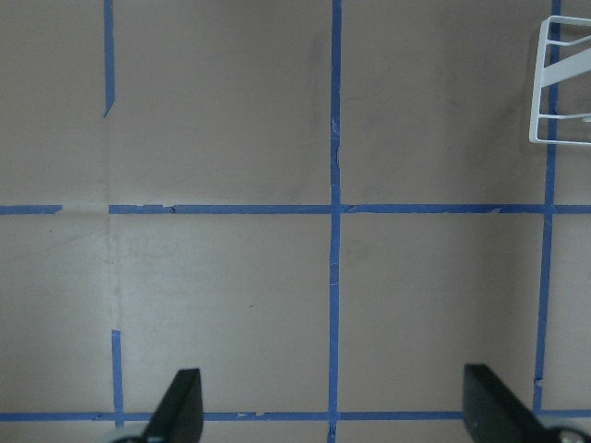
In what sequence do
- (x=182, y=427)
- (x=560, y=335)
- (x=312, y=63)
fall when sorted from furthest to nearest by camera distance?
(x=560, y=335)
(x=312, y=63)
(x=182, y=427)

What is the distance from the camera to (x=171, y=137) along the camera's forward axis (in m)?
0.465

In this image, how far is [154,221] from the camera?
0.472 m

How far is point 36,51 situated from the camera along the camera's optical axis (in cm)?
45.4

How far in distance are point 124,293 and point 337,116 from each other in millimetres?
308

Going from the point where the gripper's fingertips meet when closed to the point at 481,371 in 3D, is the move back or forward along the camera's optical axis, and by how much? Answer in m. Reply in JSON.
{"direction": "back", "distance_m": 0.023}

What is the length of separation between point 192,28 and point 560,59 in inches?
15.77

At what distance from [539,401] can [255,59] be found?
50.8cm

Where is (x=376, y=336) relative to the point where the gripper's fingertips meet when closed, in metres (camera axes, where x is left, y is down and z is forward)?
(-0.075, 0.074, 0.328)

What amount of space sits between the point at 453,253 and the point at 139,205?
35.4cm

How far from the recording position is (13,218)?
1.540ft

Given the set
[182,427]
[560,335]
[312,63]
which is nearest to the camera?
[182,427]

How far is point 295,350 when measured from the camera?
48.7 centimetres

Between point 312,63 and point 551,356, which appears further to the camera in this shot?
point 551,356

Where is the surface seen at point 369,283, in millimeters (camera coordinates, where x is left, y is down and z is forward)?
(-78, 73, 482)

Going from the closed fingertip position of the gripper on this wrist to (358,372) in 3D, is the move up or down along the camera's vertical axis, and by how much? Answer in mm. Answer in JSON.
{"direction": "down", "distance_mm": 117}

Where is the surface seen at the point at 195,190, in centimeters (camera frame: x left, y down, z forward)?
(11.6, -3.1, 47.0)

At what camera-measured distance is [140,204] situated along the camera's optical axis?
47.0 centimetres

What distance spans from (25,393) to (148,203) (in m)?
0.264

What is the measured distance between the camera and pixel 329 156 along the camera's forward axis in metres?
0.469

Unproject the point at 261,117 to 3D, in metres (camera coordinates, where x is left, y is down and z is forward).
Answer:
(0.042, -0.110, 0.464)

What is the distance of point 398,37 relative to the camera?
0.459m

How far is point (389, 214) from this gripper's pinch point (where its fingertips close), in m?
0.334

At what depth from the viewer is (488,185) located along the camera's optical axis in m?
0.474

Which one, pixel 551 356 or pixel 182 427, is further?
pixel 551 356

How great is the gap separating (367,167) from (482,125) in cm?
13.4

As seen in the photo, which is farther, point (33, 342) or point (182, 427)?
point (33, 342)
